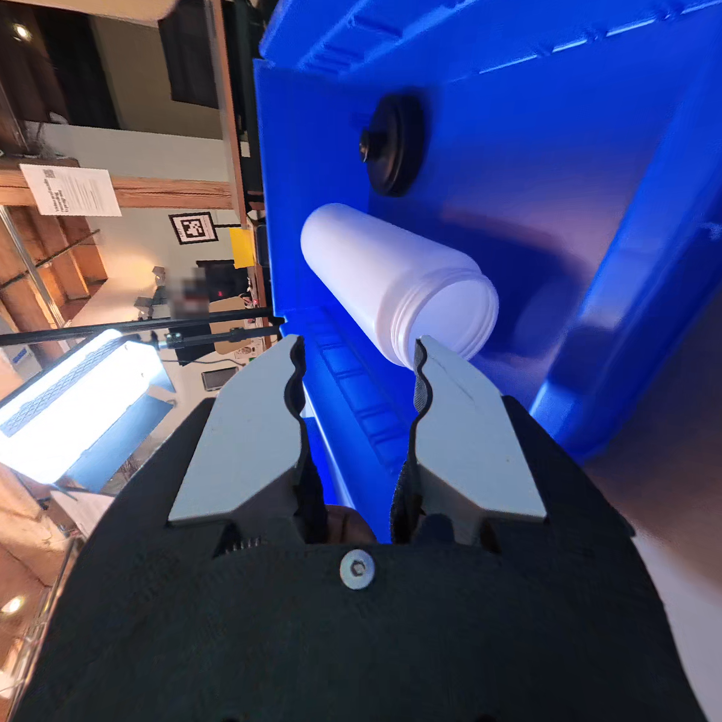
Question: How far is point (27, 50) from where the picture was taken in m? Leave out the unit.
Answer: 4.415

Question: what's the real distance the blue bin at (547, 156) to the white bottle at (390, 281)
[m] Leave out the unit.
Answer: 0.088

Question: Where along the depth axis is the black lid at (394, 144), counting from the camera in m? Leave out the unit.
Answer: 0.212

